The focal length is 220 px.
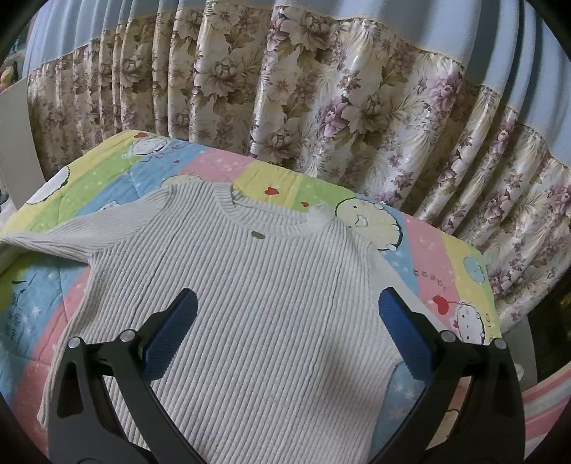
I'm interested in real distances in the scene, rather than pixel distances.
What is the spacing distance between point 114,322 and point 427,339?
0.260 m

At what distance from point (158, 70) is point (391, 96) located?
76.6cm

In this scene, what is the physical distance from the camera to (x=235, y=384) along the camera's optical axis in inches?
6.35

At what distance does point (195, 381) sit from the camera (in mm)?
153

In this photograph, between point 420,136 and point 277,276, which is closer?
point 277,276

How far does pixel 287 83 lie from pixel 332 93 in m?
0.139

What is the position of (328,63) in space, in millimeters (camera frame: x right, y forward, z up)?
(119, 482, 462)

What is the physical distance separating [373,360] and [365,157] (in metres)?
0.577

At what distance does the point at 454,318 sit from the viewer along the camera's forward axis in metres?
0.264

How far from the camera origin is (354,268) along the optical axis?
289 millimetres

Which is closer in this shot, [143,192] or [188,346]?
[188,346]

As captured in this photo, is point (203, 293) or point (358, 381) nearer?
point (358, 381)

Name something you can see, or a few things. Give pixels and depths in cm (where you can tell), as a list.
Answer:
- small light grey ribbed sweater (257, 285): 24.8 cm
- cartoon-print quilt (439, 250): 38.6 cm
- white panel (14, 125)
- floral curtain (321, 89): 54.0 cm

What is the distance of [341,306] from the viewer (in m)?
0.248

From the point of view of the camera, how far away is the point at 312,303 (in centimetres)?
24.7

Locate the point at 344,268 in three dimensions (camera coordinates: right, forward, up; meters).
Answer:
(0.080, 0.293, -0.055)

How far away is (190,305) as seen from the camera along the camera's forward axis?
0.101 meters

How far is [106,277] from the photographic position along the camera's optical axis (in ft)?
0.628
